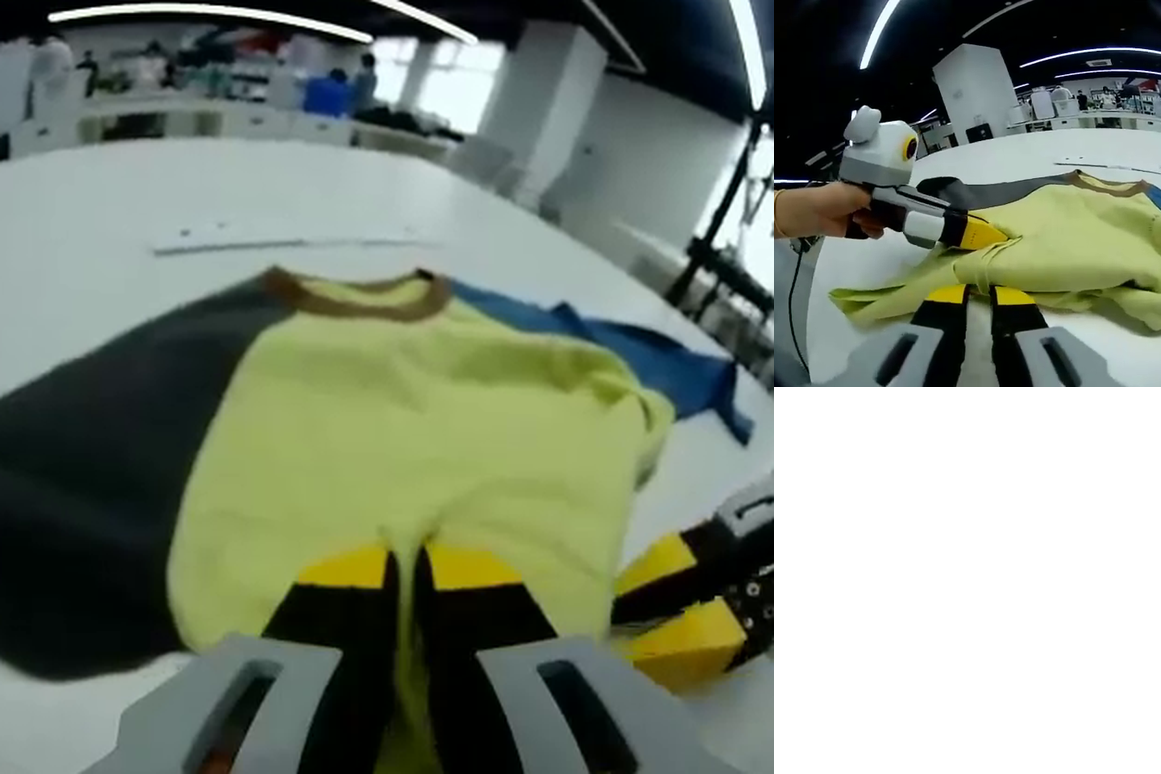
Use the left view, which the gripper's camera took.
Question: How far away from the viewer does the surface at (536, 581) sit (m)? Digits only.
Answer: 0.100

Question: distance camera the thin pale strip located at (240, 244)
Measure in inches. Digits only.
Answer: 10.7

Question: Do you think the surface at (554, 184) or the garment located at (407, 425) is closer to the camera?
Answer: garment located at (407, 425)

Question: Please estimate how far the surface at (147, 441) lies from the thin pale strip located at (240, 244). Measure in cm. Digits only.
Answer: 19.7

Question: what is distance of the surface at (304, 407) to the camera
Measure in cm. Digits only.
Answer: 15.9

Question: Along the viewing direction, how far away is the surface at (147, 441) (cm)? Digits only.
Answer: 12.4

